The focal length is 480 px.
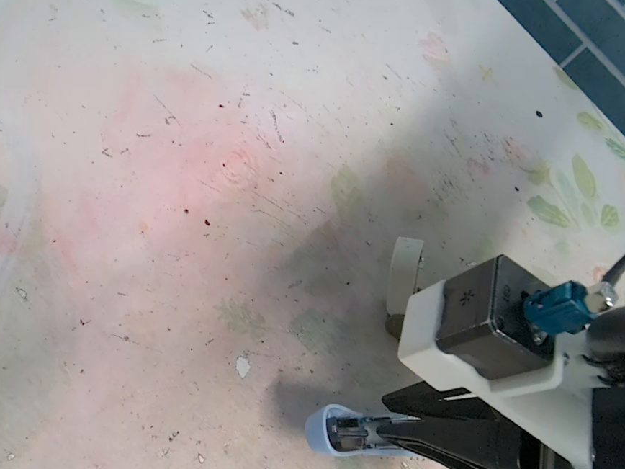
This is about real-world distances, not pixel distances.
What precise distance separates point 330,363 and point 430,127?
253 mm

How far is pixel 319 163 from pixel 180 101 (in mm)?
116

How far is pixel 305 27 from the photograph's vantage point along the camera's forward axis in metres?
0.473

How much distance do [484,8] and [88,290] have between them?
0.541 metres

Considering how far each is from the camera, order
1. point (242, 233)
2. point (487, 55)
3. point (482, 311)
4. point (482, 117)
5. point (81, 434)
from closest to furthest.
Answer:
point (482, 311)
point (81, 434)
point (242, 233)
point (482, 117)
point (487, 55)

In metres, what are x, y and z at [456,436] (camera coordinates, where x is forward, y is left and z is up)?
(0.233, -0.068, -0.092)

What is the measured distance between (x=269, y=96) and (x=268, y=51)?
45 mm

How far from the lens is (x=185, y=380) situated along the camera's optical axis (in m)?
0.274

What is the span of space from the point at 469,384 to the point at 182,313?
17.9cm

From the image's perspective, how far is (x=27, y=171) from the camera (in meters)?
0.289

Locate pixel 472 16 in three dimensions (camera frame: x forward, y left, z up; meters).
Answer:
(0.610, -0.165, 0.210)

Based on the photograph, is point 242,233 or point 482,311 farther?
point 242,233

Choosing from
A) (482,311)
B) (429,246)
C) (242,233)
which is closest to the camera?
(482,311)

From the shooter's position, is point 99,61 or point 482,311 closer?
point 482,311

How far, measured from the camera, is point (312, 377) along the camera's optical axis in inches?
12.37

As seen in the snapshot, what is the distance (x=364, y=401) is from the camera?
0.325 metres

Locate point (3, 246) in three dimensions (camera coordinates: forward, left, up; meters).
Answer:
(0.261, 0.180, -0.006)

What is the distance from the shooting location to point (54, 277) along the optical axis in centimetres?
26.6

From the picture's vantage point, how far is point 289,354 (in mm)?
315

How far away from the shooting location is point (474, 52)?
0.581m

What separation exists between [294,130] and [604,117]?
0.419 meters

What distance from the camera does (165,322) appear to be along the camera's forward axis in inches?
11.23

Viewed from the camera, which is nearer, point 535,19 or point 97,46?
point 97,46
